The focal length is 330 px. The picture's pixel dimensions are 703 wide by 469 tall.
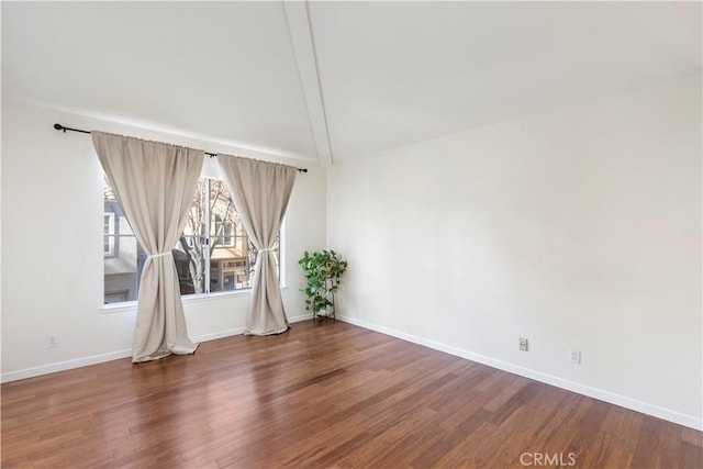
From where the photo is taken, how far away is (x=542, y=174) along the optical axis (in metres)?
3.04

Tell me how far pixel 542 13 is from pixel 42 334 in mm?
4931

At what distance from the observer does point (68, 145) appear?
3.27 m

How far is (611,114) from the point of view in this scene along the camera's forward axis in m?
2.68

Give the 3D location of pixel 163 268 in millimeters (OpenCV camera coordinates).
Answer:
(-2103, 380, 3674)

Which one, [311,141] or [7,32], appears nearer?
[7,32]

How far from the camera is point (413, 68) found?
2869 millimetres

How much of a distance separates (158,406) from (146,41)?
2.91 metres

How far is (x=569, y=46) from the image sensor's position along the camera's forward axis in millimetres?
2342

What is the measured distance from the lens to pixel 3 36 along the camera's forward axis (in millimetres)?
2455

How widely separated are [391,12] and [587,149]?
77.4 inches

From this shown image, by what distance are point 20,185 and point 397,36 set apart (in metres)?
3.60

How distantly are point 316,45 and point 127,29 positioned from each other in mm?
1471

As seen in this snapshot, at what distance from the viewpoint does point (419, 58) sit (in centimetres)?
275

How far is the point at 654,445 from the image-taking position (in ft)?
7.02

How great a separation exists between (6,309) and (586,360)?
513 cm

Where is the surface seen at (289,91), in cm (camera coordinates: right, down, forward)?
(-66, -153, 352)

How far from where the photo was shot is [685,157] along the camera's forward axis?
2.36m

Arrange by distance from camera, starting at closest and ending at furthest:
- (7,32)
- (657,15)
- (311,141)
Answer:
1. (657,15)
2. (7,32)
3. (311,141)

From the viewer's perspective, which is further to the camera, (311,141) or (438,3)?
(311,141)

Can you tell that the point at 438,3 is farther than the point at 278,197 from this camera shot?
No

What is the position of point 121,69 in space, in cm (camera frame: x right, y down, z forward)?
(-200, -143, 286)

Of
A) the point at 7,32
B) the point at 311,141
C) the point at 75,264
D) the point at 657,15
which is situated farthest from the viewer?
the point at 311,141
